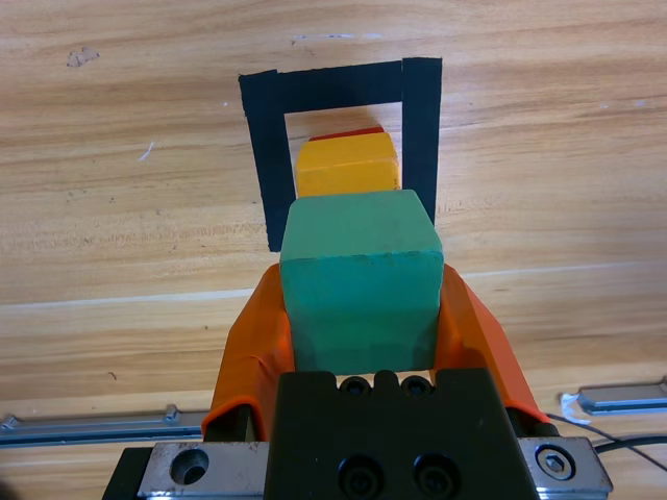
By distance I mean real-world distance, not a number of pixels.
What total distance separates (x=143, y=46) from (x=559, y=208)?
24.4 centimetres

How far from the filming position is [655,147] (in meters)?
0.224

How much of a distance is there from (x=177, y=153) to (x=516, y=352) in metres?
0.266

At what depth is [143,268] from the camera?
0.263 metres

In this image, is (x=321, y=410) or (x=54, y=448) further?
(x=54, y=448)

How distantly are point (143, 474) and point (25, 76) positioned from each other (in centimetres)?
22.2

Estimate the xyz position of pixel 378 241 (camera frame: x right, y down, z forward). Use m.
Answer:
(0.013, -0.003, 0.112)

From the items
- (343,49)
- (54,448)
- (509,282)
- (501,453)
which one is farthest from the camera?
(54,448)

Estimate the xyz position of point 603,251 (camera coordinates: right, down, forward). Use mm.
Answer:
(172, -1, 257)

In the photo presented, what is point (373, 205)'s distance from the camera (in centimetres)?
12.9

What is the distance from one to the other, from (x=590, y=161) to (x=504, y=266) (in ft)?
0.252

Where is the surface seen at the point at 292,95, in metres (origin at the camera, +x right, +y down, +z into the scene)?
(-0.021, -0.082, 0.211)

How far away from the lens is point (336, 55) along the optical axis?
20.2 centimetres

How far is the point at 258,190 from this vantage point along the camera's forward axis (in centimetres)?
23.7

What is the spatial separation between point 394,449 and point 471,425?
0.047 ft

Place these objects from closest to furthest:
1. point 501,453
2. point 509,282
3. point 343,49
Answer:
point 501,453
point 343,49
point 509,282

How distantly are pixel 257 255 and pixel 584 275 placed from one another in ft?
0.696

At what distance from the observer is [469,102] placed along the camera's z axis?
213 millimetres

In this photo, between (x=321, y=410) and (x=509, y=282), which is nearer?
(x=321, y=410)

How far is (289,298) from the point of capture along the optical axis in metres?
0.113

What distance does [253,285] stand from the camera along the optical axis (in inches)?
10.64

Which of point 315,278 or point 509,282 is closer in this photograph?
point 315,278

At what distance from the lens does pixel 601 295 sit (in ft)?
0.900
